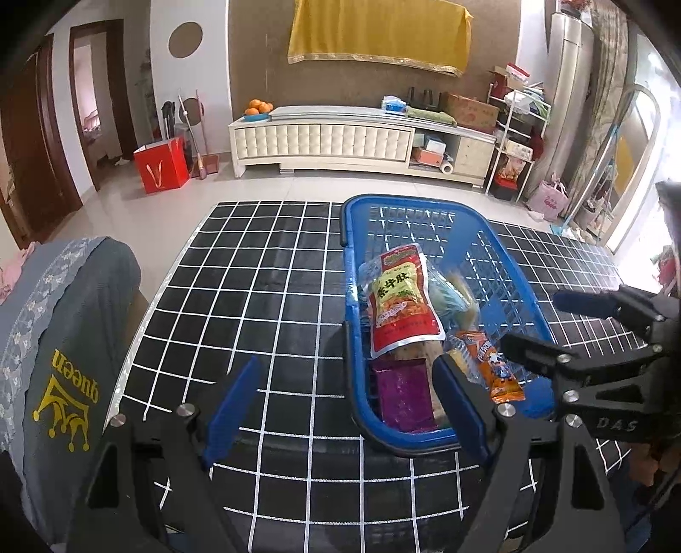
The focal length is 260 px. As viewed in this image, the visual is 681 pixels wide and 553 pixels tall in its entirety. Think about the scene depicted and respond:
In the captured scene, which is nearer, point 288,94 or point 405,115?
point 405,115

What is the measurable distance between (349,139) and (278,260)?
52.04 inches

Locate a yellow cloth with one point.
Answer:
(378, 36)

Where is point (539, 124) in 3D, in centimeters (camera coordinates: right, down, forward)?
(133.2, -110.4, 114.4)

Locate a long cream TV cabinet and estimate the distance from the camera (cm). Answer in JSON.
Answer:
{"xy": [340, 141], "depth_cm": 141.1}

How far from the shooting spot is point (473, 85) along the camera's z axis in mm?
1297

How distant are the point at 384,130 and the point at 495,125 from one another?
790 mm

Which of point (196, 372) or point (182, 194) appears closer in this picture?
point (196, 372)

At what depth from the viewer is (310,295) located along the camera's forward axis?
35.5 cm

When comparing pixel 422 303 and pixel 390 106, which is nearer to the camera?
pixel 422 303

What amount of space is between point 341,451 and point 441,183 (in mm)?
1777

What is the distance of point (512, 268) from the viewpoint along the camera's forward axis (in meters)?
0.226

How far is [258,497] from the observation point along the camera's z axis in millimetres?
179

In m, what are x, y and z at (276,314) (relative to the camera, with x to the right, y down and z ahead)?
(-0.089, 0.038, 0.330)

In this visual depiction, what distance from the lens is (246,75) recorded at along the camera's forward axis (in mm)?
1301

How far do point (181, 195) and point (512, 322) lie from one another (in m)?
1.858

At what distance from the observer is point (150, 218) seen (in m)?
1.253

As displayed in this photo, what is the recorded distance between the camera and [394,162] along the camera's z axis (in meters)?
1.516

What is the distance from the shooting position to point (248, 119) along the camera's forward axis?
131.7 centimetres

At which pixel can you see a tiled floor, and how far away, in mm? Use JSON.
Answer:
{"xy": [178, 204], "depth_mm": 1350}
